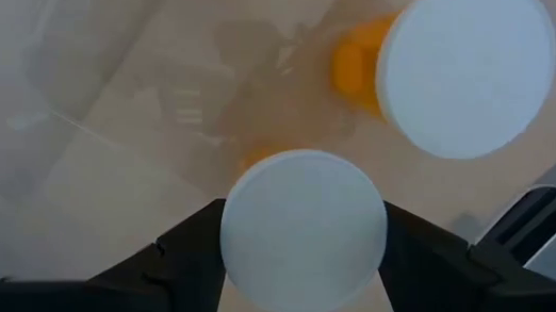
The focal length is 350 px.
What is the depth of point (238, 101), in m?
0.153
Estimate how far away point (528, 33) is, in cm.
8.3
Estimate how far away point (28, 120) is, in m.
0.147
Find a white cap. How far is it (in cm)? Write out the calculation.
Pixel: (305, 219)
Edge pixels: (221, 233), (386, 233)
Span in pixels = 386 − 221 = 165 px
Real span ≈ 4.3 cm
Distance = focal length × real span ÷ span in pixels = 350 × 4.3 ÷ 165 = 9.1 cm
